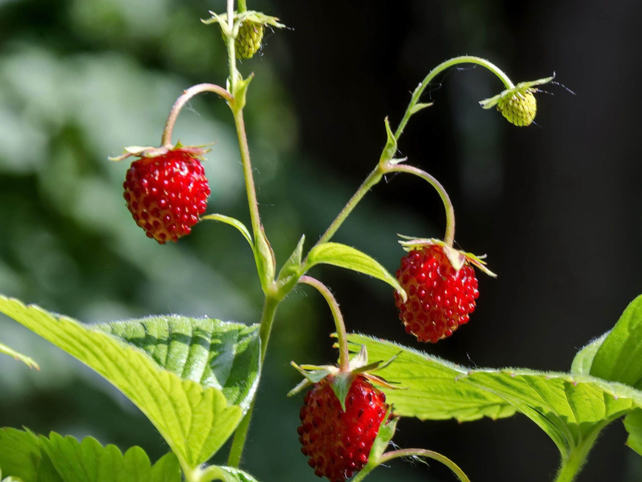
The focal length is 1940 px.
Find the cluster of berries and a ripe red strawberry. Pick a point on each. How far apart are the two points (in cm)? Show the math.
Cluster of berries: pixel (332, 434), depth ≈ 25.9 cm
Ripe red strawberry: pixel (341, 427), depth ≈ 25.9 cm
Offset in the image plane ≈ 0.1 cm
Depth offset = 25.9 − 25.9 = 0.0 cm
Straight-line distance = √(offset in the image plane² + depth offset²) = √(0.1² + 0.0²) = 0.1 cm
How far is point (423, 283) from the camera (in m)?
0.277
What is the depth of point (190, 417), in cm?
23.7
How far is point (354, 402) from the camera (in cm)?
26.0
